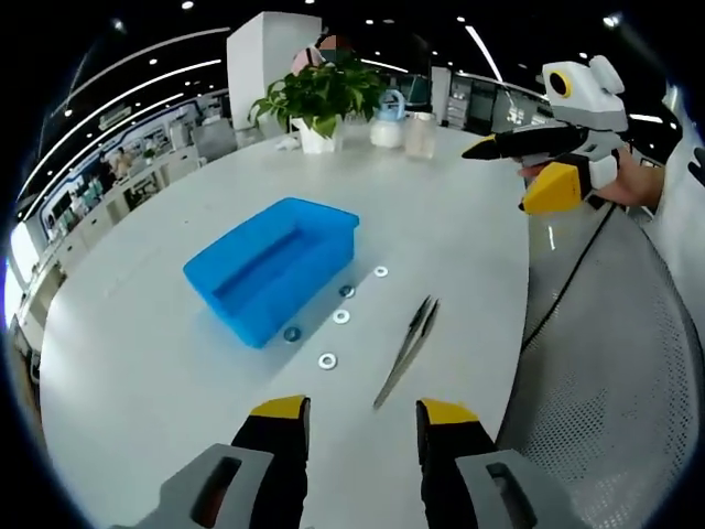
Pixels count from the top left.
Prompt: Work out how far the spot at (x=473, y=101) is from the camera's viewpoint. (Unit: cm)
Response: Depth: 413.1 cm.

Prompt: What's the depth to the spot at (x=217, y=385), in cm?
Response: The spot at (x=217, y=385) sits about 16.6 cm away.

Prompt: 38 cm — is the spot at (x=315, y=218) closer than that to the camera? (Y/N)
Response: Y

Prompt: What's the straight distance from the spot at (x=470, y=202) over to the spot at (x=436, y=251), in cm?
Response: My estimate is 19.7 cm.

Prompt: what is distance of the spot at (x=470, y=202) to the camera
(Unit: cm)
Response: 40.0 cm.

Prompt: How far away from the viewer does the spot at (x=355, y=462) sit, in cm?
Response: The camera is 13.1 cm from the spot at (x=355, y=462).

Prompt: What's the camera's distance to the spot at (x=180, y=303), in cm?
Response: Maybe 22.9 cm.

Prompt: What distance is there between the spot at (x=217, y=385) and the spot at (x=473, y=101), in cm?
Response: 686.6 cm or so.

